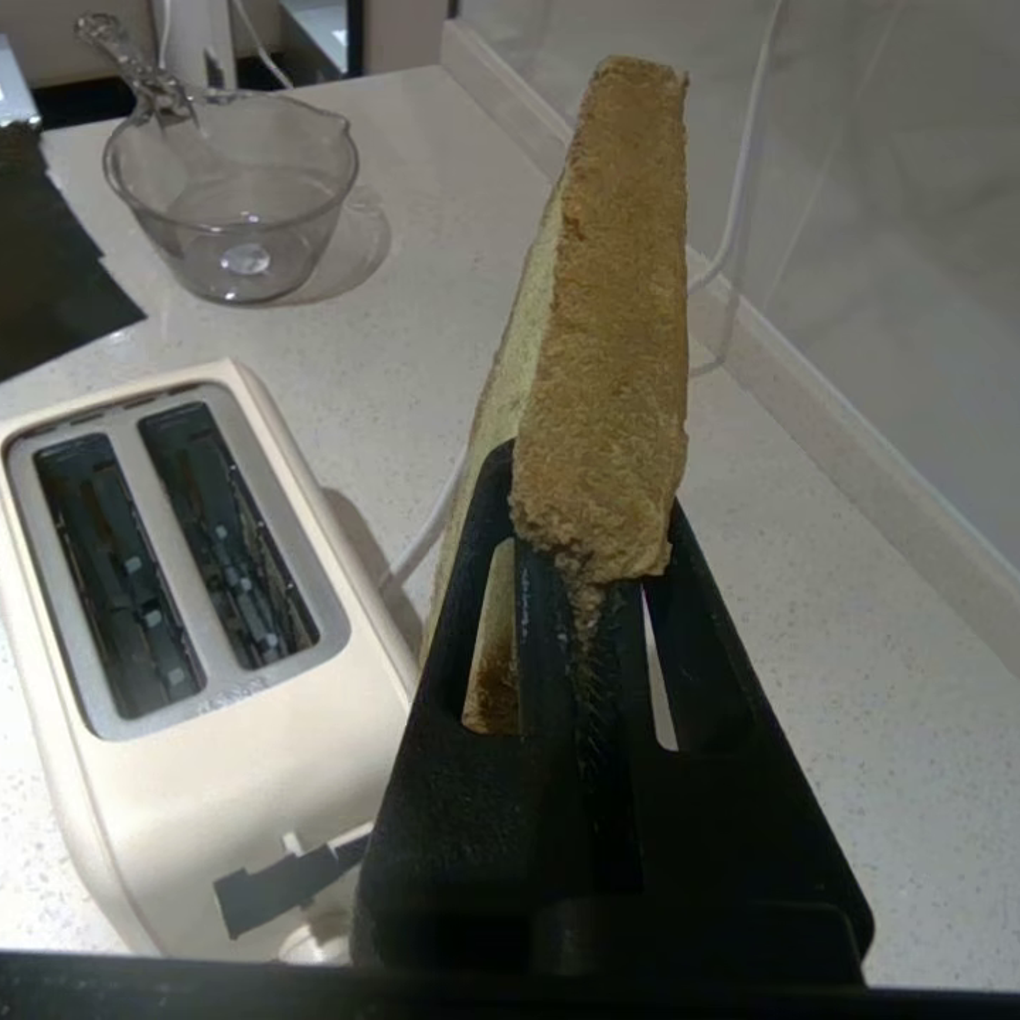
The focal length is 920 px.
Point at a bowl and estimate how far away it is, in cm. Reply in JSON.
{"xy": [231, 179], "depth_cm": 66.7}
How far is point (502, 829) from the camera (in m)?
0.076
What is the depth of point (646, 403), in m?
0.101
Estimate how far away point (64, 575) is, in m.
0.328
